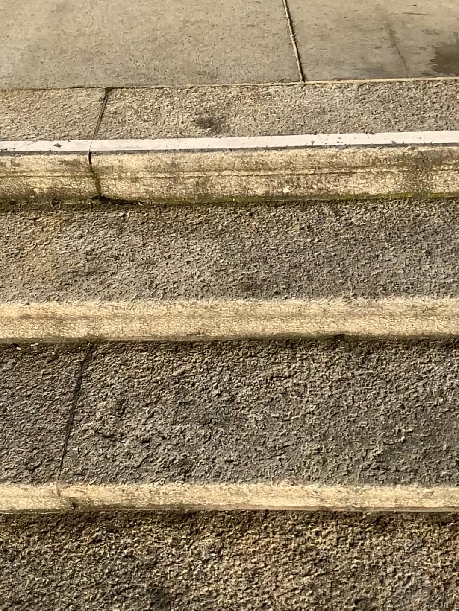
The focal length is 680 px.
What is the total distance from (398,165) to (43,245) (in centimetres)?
77

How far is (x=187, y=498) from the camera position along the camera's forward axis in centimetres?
113

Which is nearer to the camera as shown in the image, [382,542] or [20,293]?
[382,542]

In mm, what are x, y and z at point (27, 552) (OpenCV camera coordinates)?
(-351, 429, 1168)

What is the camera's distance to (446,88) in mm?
1627

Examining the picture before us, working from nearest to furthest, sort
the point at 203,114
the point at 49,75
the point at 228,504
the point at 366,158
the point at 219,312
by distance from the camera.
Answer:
the point at 228,504 → the point at 219,312 → the point at 366,158 → the point at 203,114 → the point at 49,75

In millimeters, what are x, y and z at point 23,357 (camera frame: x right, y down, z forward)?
(-413, 104, 1349)

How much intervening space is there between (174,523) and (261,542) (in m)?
0.16

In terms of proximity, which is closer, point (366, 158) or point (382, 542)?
point (382, 542)

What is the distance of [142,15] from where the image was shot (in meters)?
2.16

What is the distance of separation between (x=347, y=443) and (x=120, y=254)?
1.92 feet

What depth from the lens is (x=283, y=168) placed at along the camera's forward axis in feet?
4.76

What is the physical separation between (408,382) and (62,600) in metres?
0.72

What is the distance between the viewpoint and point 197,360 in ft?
4.36

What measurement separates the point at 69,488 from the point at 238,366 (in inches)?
15.4

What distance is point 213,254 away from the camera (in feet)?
4.50

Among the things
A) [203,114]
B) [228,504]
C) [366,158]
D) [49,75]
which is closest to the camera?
[228,504]

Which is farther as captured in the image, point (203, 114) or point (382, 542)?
point (203, 114)

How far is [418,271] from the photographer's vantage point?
1329 mm

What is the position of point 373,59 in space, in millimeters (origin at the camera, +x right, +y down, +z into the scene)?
(377, -646, 1786)

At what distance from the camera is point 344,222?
57.4 inches

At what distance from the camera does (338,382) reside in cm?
128

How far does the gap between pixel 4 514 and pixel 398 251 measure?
0.91 m
